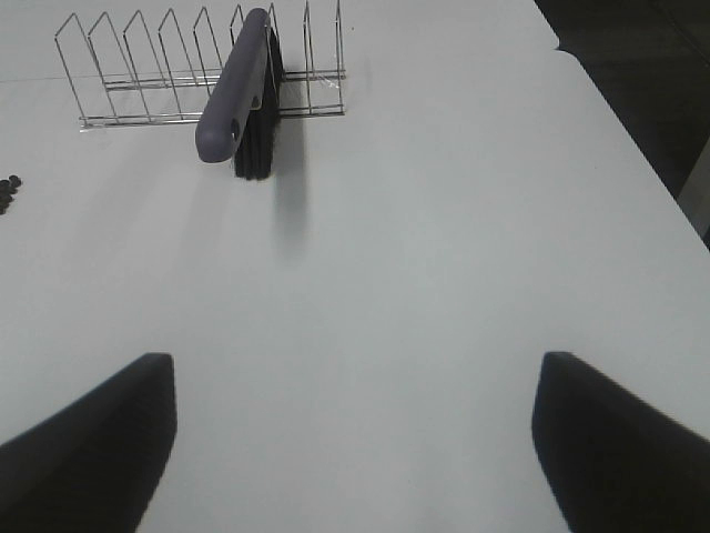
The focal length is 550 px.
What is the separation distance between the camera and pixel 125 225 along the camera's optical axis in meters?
0.532

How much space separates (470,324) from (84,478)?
38.0cm

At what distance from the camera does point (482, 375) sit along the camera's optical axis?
1.332ft

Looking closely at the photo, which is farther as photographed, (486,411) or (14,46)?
(14,46)

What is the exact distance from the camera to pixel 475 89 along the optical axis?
2.214ft

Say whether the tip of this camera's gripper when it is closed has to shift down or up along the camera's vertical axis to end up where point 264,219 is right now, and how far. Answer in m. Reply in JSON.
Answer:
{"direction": "up", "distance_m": 0.058}

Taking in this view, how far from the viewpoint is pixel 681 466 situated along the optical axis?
7.5 cm

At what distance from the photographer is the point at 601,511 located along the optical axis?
9.4 cm

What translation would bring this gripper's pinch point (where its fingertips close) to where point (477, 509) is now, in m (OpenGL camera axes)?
(0.075, -0.129, -0.223)

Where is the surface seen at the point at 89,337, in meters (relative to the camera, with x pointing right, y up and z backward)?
(-0.212, -0.071, -0.445)

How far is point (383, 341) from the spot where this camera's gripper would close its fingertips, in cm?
31.3

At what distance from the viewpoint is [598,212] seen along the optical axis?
519mm

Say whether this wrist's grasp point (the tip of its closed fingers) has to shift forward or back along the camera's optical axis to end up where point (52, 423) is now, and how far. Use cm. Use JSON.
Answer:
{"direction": "back", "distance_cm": 3.4}

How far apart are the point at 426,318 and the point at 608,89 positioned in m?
2.134

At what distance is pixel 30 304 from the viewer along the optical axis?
470 millimetres

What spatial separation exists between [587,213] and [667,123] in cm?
185.0

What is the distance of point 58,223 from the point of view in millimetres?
538

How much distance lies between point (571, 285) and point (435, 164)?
0.628 ft

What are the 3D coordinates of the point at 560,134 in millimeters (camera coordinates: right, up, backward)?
(223, 122, -605)

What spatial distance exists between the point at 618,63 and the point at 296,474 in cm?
247.8

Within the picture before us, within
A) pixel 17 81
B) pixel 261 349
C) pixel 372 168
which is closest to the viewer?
pixel 261 349

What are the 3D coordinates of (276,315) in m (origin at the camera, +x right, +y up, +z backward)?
(-0.064, -0.056, -0.452)

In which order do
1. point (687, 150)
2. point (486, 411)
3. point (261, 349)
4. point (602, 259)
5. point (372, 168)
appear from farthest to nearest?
point (687, 150)
point (372, 168)
point (602, 259)
point (261, 349)
point (486, 411)

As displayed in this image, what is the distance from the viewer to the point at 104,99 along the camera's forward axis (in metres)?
0.687

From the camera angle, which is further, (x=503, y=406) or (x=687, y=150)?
(x=687, y=150)

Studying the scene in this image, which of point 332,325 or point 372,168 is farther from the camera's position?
point 372,168

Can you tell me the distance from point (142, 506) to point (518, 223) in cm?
45.6
